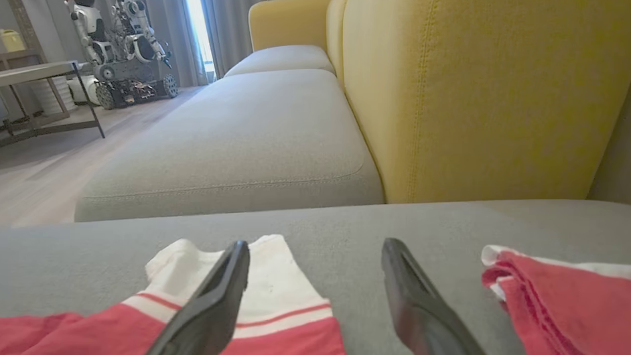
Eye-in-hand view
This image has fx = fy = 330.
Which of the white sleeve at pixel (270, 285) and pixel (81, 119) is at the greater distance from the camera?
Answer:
pixel (81, 119)
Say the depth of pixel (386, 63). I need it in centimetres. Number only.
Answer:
57.0
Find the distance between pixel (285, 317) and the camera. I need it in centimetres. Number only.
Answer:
21.0
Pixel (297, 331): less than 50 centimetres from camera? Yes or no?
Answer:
yes
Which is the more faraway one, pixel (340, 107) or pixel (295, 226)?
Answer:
pixel (340, 107)
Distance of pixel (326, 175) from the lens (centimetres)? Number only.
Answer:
56.8
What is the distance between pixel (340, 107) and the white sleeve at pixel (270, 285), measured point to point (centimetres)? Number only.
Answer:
72.8
